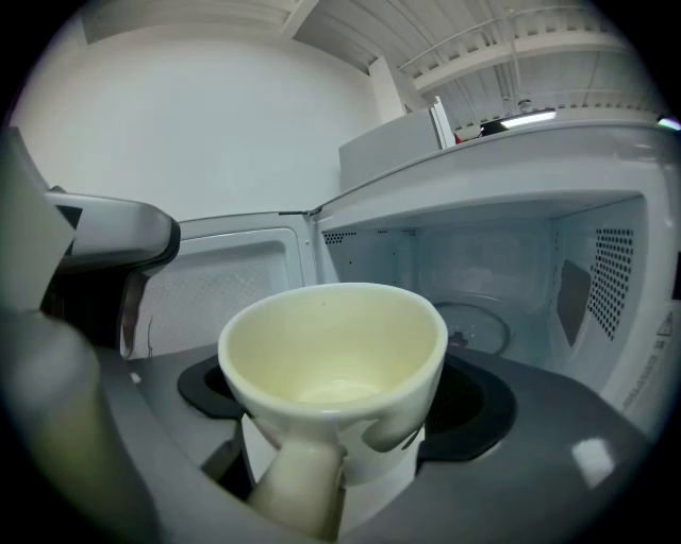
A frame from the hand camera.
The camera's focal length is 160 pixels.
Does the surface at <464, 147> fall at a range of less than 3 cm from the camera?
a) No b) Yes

a) No

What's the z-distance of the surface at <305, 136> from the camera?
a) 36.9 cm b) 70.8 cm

b) 70.8 cm

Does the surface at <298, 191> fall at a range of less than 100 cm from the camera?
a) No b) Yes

b) Yes

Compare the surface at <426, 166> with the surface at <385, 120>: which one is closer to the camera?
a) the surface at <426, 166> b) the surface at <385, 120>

a) the surface at <426, 166>

